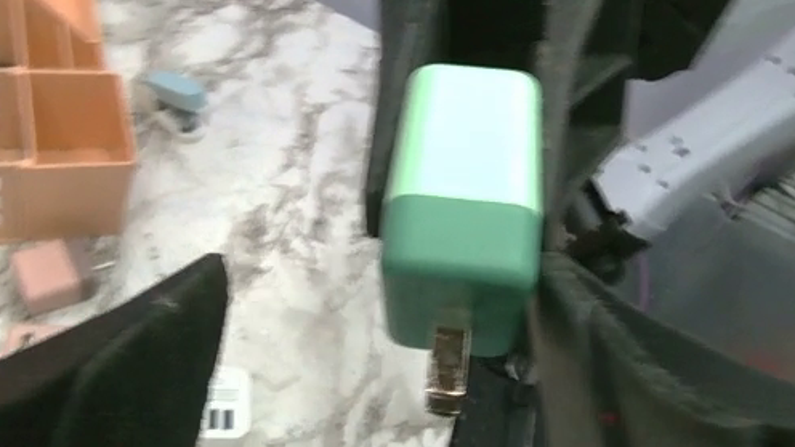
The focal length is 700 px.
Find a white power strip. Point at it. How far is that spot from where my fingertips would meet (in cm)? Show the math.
Where the fingertips would meet: pixel (377, 268), depth ~ 14.9 cm
White power strip: pixel (223, 422), depth ~ 44.2 cm
Ahead = object depth - fingertip depth = 44.2 - 14.9 = 29.3 cm
Right of the fingertips ~ -11.3 cm
Down from the fingertips ~ 13.5 cm
Straight-line distance = sqrt(ahead**2 + right**2 + down**2) = sqrt(29.3**2 + (-11.3)**2 + 13.5**2) = 34.2 cm
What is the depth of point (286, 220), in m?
0.593
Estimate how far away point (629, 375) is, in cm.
8.5
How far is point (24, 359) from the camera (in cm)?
8.9
